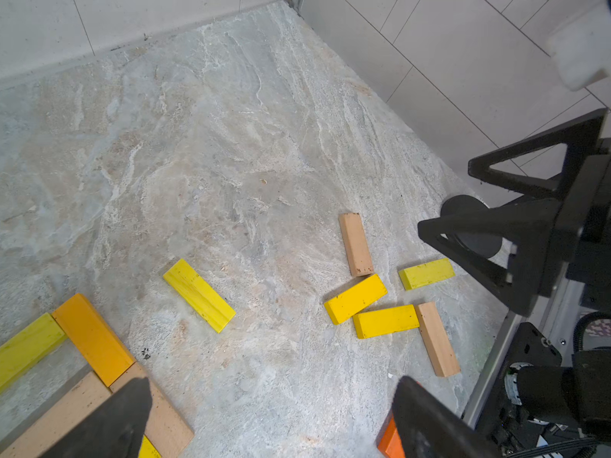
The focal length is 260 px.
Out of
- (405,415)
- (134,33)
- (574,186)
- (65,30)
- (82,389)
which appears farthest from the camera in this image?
(134,33)

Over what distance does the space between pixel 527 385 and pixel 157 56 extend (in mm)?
697

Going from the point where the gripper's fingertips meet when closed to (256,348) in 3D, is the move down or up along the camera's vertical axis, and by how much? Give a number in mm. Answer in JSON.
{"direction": "down", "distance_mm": 76}

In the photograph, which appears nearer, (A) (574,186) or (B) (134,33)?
(A) (574,186)

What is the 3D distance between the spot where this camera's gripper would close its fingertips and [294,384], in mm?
229

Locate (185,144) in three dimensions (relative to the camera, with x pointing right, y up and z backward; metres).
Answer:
(-0.173, 0.113, -0.352)

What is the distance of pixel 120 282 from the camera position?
0.26 m

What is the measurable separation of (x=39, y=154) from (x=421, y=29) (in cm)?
64.7

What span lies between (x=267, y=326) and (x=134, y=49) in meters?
0.44

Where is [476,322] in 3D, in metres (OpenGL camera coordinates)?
(0.259, -0.136, -0.427)

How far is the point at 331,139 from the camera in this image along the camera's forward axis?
461 mm

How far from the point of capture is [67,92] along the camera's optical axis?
1.033ft

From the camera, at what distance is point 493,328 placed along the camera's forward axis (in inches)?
17.09

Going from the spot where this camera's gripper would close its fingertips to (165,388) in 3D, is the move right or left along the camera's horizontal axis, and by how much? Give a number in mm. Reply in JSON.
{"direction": "left", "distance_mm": 131}

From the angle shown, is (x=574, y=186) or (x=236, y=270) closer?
(x=574, y=186)

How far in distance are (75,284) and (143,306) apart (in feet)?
0.24

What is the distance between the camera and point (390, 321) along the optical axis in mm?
354

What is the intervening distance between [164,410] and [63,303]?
0.14 metres

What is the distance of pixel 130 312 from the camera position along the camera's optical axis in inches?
9.92

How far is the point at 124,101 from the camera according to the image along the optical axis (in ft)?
1.12

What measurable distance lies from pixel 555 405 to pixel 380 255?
0.846ft

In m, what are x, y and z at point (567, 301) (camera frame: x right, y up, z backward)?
(0.431, -0.115, -0.486)

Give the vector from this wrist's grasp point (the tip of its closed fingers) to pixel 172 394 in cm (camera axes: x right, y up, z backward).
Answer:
(-12.4, -10.4, -14.8)

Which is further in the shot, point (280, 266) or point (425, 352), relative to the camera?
point (425, 352)

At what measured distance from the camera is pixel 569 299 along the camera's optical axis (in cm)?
49.0

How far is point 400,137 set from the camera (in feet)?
1.75

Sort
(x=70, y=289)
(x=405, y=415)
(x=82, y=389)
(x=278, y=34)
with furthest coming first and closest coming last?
1. (x=278, y=34)
2. (x=70, y=289)
3. (x=82, y=389)
4. (x=405, y=415)
